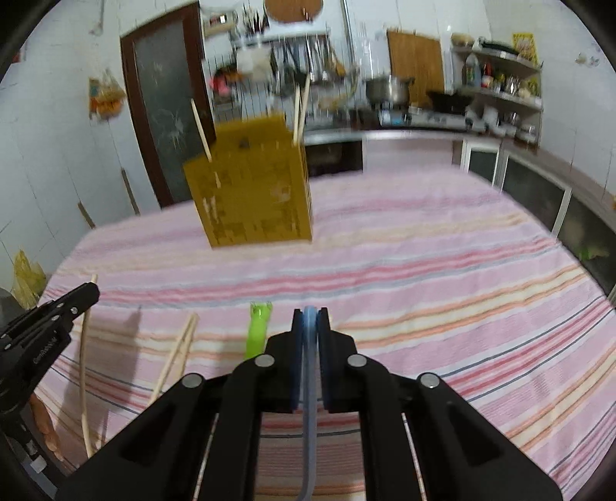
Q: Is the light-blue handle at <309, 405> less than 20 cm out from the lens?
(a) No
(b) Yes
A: (b) Yes
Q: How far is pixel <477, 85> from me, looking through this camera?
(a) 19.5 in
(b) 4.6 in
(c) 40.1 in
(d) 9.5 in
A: (c) 40.1 in
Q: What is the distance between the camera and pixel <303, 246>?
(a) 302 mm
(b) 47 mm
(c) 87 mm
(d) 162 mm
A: (a) 302 mm
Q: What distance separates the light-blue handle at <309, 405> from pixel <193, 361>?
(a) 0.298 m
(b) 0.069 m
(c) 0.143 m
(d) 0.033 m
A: (c) 0.143 m
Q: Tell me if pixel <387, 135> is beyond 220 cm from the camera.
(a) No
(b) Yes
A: (a) No
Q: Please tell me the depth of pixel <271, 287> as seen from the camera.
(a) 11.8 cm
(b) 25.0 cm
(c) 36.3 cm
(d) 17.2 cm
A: (b) 25.0 cm
